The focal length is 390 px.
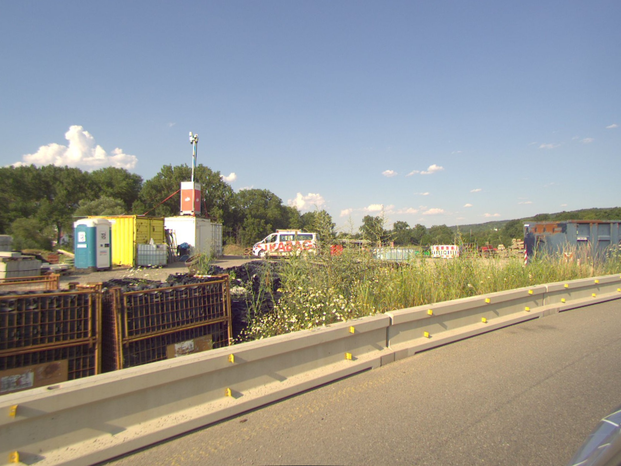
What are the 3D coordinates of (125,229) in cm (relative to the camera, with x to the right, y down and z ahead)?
(-952, -17, 1964)

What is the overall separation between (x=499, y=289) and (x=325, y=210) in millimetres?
3445

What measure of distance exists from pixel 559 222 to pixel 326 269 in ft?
48.0

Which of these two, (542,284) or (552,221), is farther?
(552,221)

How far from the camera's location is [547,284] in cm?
665

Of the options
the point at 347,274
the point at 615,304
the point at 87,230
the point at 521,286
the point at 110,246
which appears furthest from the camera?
the point at 110,246

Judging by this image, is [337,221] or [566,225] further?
[566,225]

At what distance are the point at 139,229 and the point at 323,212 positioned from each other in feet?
56.3

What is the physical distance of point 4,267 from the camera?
12733mm

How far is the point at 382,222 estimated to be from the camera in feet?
16.3

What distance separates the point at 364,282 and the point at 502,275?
138 inches

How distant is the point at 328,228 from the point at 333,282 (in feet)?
3.20

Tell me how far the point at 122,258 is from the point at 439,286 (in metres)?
17.5

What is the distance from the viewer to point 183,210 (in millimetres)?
26171

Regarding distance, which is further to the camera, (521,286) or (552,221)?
(552,221)

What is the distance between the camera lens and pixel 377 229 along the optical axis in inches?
199

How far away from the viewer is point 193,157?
26.6 meters

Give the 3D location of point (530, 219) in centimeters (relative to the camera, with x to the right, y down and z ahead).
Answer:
(1006, -61, 1779)

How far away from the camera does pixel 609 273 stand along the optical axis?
8.64 metres

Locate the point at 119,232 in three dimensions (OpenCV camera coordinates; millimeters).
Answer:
(-9847, -41, 19694)

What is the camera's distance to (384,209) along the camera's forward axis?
16.3ft

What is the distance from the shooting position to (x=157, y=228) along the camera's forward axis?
2125 centimetres

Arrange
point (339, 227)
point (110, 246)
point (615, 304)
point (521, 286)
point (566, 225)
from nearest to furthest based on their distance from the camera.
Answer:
point (339, 227) → point (521, 286) → point (615, 304) → point (566, 225) → point (110, 246)
